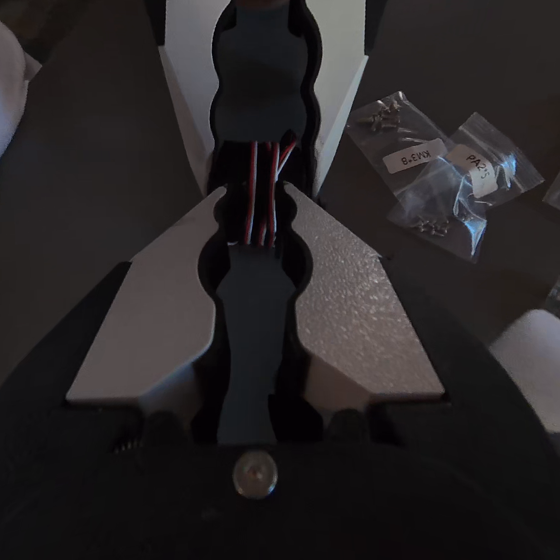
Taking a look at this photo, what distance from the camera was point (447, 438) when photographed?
0.064 metres

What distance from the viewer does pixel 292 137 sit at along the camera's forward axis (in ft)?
0.526

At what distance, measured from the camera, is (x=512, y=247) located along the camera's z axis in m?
0.166

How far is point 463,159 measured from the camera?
0.518 ft

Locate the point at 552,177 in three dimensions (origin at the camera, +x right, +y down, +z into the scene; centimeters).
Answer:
(12.9, -5.0, 17.4)

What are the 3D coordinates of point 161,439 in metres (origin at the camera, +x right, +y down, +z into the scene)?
(-0.019, 0.024, 0.061)

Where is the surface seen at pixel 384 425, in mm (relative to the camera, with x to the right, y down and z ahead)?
(17, 23, 67)

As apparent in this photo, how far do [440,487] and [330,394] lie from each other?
23 mm

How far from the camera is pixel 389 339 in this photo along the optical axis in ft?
0.256

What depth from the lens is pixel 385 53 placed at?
0.195m

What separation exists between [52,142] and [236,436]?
0.177m

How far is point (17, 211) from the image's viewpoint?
0.581 feet

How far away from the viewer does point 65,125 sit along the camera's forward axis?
0.189 m

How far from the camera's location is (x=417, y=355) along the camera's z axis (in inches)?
2.98
